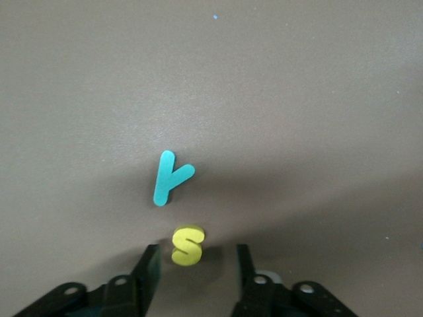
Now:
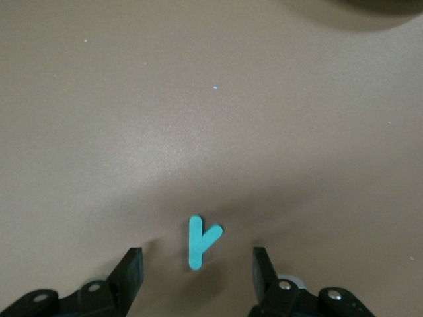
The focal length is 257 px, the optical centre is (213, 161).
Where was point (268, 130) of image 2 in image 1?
[265, 75]
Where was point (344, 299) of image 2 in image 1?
on the gripper
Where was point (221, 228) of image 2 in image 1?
[194, 169]
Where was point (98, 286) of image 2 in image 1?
on the gripper
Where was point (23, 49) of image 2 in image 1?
out of view
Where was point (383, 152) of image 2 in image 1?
[383, 123]
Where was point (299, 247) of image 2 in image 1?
[273, 205]
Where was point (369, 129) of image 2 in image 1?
[375, 95]
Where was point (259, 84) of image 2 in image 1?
[265, 22]
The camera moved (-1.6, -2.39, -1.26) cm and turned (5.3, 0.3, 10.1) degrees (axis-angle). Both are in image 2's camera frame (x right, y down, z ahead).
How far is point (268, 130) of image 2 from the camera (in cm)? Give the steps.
In image 1: (265, 75)
Lens distortion: small
With the camera's turn undone = (265, 75) rotated by (-5.3, -0.3, -10.1) degrees = (249, 93)
Parallax in y = 93 − 130 = -37 px
Pixels from centre = 93 − 161 = -68 px
Depth = (focal length × move down − pixels from centre × move ahead) ÷ parallax = (257 × (-2.39) − (-68) × (-1.26)) ÷ (-37) = (-614.23 − 85.68) ÷ (-37) = -699.91 ÷ (-37) = 18.9 cm
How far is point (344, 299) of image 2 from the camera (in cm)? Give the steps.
In image 1: it moves with the camera, so can't triangulate
Estimated depth ≈ 9.9 cm
